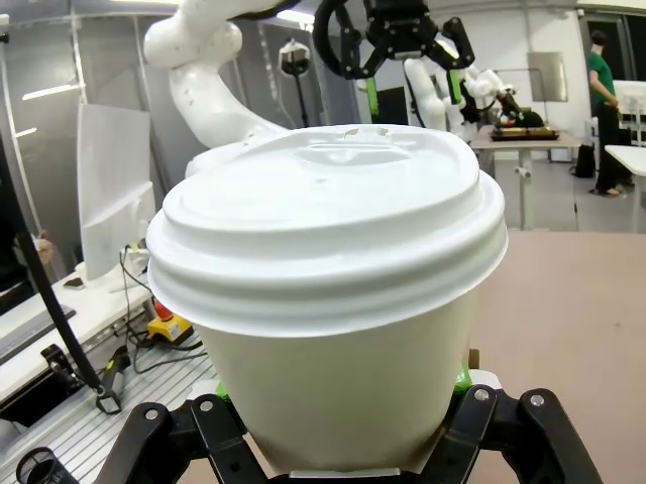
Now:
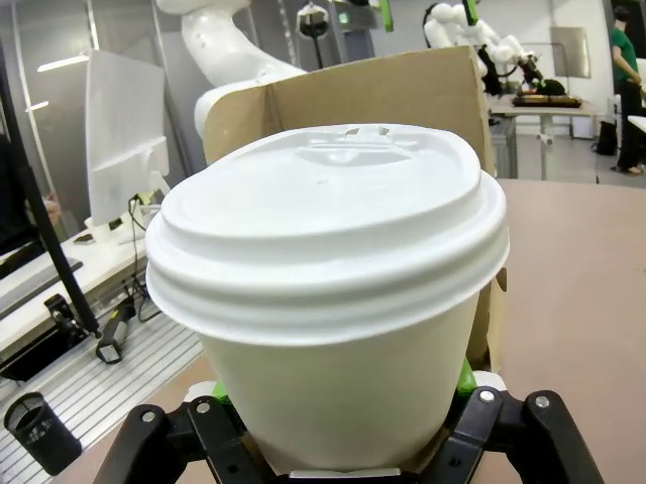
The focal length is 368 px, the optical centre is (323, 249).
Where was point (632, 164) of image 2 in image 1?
[610, 186]
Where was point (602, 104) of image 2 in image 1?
[579, 128]
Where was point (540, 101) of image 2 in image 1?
[518, 135]
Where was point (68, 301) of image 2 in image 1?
[65, 352]
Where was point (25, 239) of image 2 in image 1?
[15, 280]
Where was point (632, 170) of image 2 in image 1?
[610, 192]
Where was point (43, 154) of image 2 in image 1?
[28, 187]
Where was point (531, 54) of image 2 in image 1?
[509, 88]
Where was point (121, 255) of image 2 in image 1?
[114, 305]
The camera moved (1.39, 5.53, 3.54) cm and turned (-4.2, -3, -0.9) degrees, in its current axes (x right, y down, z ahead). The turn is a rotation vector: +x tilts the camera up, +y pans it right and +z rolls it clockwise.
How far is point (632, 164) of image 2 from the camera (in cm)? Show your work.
Same point in image 1: (610, 186)
Lens distortion: too large to triangulate
Estimated depth ≈ 300.2 cm
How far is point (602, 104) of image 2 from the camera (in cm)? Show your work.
Same point in image 1: (579, 128)
Lens distortion: too large to triangulate
Estimated depth ≈ 421.2 cm
